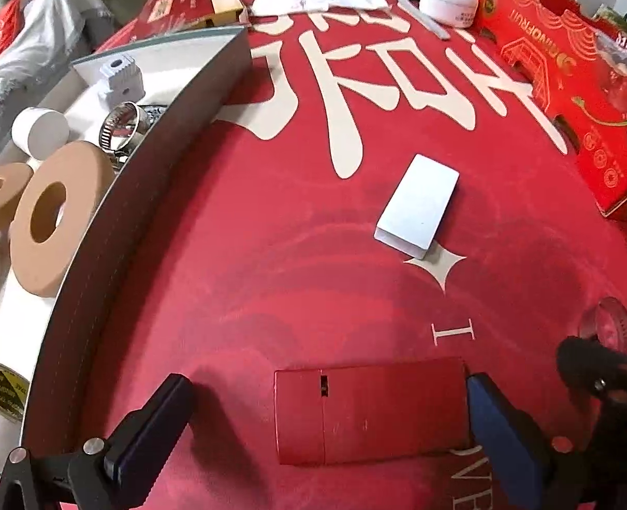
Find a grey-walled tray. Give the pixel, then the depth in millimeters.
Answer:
(153, 202), 144 millimeters

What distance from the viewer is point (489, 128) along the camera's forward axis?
0.559 feet

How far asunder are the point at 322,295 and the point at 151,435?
8.0 cm

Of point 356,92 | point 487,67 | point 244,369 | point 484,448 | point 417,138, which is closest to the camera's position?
point 484,448

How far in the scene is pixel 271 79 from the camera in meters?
0.197

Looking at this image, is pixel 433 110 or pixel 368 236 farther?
pixel 433 110

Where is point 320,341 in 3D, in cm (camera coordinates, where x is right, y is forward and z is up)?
(0.2, 11.6, -3.2)

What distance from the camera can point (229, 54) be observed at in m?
0.167

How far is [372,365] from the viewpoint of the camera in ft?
0.363

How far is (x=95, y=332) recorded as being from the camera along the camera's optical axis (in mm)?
114

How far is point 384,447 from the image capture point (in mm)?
88

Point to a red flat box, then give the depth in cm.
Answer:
(367, 409), 9.4 cm

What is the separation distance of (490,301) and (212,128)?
0.574 feet

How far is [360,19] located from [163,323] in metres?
0.312

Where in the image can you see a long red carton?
(593,87)

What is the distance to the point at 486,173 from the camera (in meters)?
0.152

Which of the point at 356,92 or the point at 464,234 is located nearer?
the point at 464,234

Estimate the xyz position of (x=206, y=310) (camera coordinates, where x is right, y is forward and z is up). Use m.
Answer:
(-0.043, 0.123, -0.022)

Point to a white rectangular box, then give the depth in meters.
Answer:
(417,207), 0.130 meters

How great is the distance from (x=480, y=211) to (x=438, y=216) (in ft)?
0.106

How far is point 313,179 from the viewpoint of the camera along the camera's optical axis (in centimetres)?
15.1
